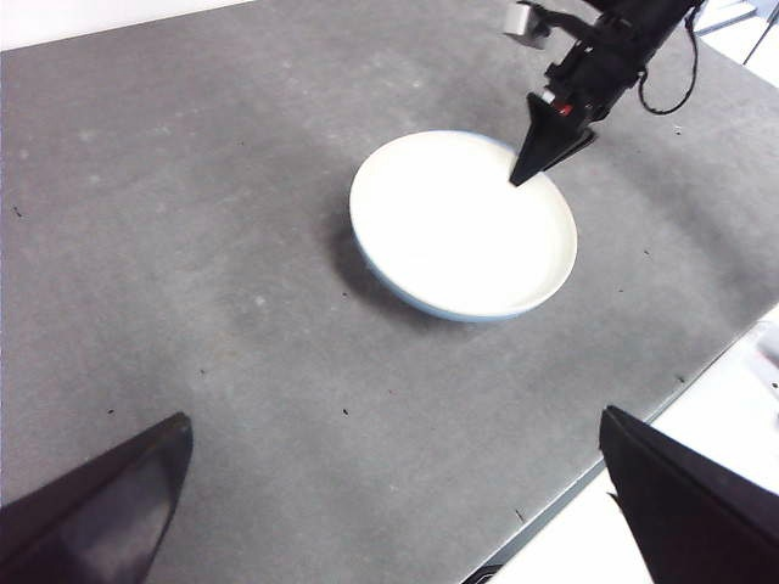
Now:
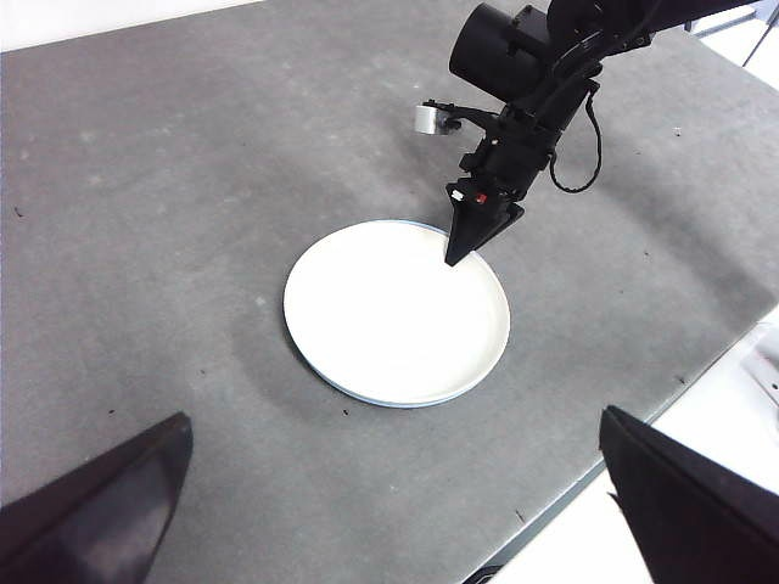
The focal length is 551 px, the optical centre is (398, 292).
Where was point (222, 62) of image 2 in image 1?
[221, 61]
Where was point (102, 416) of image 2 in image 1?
[102, 416]
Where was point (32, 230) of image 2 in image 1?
[31, 230]
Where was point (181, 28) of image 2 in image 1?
[181, 27]
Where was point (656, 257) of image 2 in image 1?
[656, 256]
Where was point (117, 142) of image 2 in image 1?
[116, 142]
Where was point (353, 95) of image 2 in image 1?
[353, 94]
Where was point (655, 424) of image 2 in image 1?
[654, 423]
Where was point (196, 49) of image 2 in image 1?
[195, 48]
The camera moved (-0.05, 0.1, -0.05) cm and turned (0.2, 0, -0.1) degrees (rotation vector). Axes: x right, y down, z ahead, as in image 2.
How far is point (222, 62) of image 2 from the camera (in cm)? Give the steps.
In image 1: (221, 61)
Lens distortion: small
With the camera's turn undone = (221, 61) rotated by (-0.2, 0, 0.1) degrees = (222, 63)
Disparity in y = 63 − 62 = 1 px, too small to triangulate
Depth ≈ 72.7 cm
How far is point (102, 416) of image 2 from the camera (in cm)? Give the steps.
In image 1: (102, 416)
Lens distortion: small
With the camera's turn undone = (102, 416) rotated by (-0.2, 0, 0.1) degrees = (102, 418)
Disparity in y = 418 − 416 = 2 px, too small to triangulate
Depth ≈ 42.8 cm
